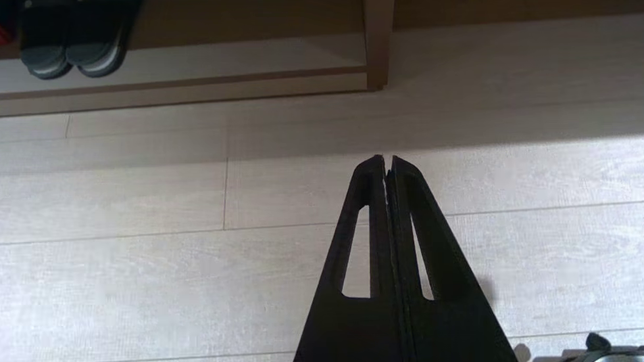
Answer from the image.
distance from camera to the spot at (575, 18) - 81 centimeters
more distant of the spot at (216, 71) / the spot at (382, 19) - the spot at (216, 71)
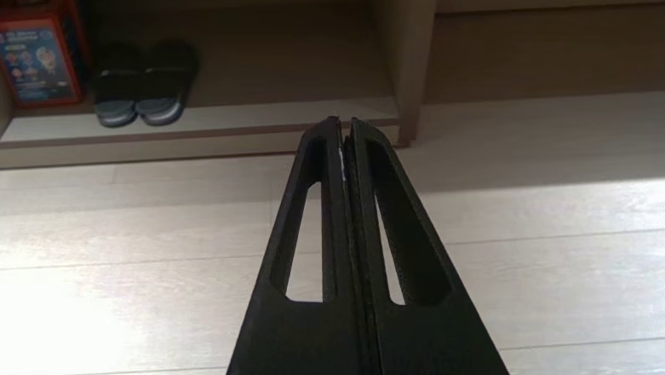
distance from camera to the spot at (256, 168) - 109 centimeters
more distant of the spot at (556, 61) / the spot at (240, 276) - the spot at (556, 61)
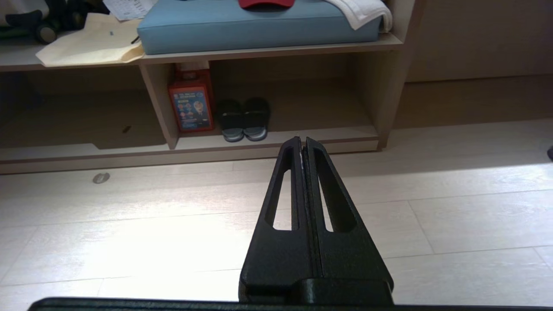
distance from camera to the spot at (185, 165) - 109 centimeters
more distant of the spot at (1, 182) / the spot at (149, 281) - the spot at (1, 182)
